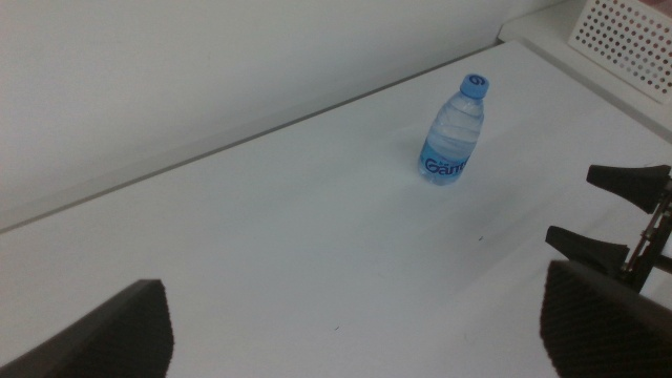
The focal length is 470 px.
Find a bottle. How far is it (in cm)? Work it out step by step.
Location: (454, 134)
Edge pixels: (430, 181), (482, 77)
Apparent size = √((482 − 430)² + (181 − 77)²) = 116 px
Real size ≈ 15.7 cm
Distance from the camera = focal length × real size / apparent size = 470 × 15.7 / 116 = 63.6 cm
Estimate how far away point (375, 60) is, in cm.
82.1
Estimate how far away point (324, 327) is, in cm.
52.1
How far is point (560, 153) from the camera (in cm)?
75.0
